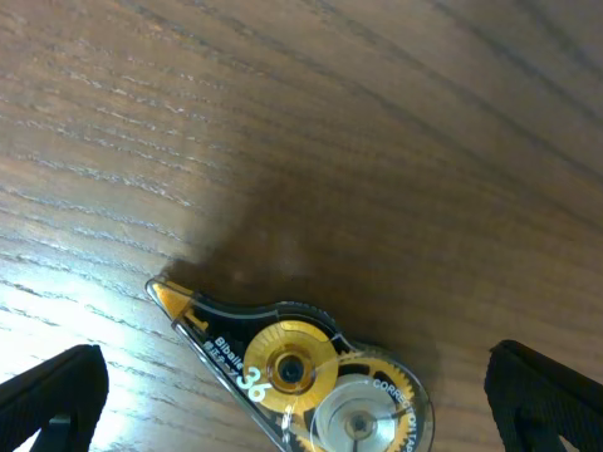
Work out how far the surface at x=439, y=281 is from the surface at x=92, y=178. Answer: They're about 11.8 cm apart.
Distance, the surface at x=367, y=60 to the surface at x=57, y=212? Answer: Approximately 11.0 cm.
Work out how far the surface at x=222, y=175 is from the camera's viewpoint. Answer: Somewhere near 13.0 cm.
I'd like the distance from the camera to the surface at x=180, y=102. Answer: Close to 12.7 cm.
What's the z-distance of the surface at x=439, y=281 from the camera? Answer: 13.9 cm, roughly.
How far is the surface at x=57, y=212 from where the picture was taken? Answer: Somewhere near 12.6 cm.
